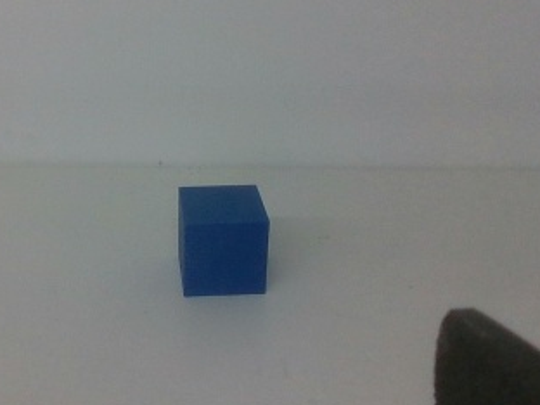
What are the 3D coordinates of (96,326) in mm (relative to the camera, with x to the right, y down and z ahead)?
(-98, 70, 436)

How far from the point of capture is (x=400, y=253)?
52.9 cm

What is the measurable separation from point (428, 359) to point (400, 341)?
0.018 metres

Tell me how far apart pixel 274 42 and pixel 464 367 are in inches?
19.81

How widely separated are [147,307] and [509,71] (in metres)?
0.342

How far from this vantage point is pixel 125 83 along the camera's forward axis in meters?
0.597

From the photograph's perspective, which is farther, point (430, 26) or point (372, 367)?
point (430, 26)

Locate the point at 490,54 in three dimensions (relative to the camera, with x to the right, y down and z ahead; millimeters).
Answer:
(164, -112, 615)

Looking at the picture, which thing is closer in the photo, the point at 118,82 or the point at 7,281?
the point at 7,281

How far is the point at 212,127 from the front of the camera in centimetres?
62.1

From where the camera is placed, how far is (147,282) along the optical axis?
0.478m

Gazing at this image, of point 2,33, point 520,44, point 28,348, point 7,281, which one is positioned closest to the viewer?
point 28,348

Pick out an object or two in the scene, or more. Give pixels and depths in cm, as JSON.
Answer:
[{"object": "blue cube", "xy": [222, 237], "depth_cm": 44.4}]

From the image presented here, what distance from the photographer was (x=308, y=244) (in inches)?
20.90

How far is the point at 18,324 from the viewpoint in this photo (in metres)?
0.432

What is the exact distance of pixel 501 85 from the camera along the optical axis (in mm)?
628

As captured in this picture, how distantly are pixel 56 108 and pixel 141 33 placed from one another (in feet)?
0.298

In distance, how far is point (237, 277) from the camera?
0.463 meters
